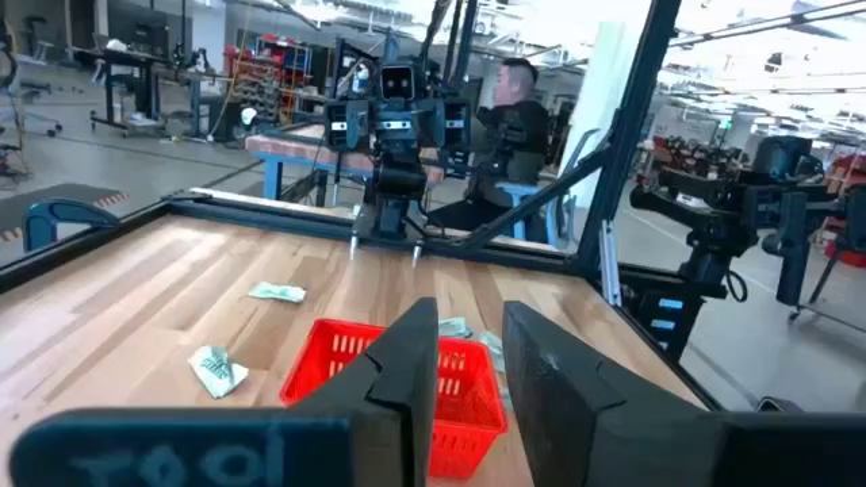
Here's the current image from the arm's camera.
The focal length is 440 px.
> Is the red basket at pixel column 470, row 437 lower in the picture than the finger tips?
yes
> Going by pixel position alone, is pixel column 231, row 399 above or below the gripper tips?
below
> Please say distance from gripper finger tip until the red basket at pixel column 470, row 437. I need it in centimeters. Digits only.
21.5
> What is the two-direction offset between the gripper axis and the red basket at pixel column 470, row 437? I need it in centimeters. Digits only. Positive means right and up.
1.2, -16.6
